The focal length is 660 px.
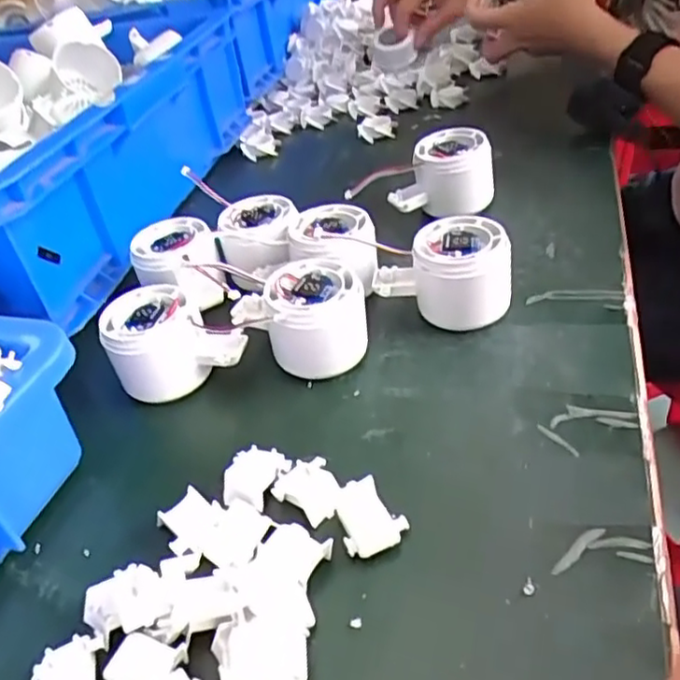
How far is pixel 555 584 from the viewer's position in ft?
0.90

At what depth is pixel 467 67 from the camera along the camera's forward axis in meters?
0.76

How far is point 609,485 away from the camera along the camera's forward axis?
1.004 ft

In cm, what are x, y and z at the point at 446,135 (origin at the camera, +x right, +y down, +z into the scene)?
(8.3, -15.8, 51.4)

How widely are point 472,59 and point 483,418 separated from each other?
1.798 feet

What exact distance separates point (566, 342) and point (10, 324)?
0.30 meters

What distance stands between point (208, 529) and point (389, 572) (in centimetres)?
8.8

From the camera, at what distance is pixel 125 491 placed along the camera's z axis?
360 mm

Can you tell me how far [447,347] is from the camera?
40.2 cm

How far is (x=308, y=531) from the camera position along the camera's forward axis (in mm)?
304

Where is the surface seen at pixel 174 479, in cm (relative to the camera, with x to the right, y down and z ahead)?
(-8.9, 7.5, 35.7)

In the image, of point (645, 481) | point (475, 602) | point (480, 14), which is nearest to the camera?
point (475, 602)

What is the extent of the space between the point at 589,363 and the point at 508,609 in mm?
154

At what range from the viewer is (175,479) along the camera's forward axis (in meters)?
0.36

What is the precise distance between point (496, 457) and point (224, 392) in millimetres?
165

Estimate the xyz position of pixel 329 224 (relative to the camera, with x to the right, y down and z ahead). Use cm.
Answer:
(-0.7, -7.7, 44.2)

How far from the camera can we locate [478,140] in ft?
1.63

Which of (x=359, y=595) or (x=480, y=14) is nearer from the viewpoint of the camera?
(x=359, y=595)

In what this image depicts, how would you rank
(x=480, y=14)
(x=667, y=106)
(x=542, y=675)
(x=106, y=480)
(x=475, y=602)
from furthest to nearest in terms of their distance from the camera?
(x=480, y=14) → (x=667, y=106) → (x=106, y=480) → (x=475, y=602) → (x=542, y=675)

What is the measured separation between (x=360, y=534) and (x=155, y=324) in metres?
0.17

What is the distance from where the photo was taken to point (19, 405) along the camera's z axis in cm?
29.7

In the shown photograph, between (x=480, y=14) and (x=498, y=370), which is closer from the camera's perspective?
(x=498, y=370)

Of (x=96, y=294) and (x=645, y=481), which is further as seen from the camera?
(x=96, y=294)
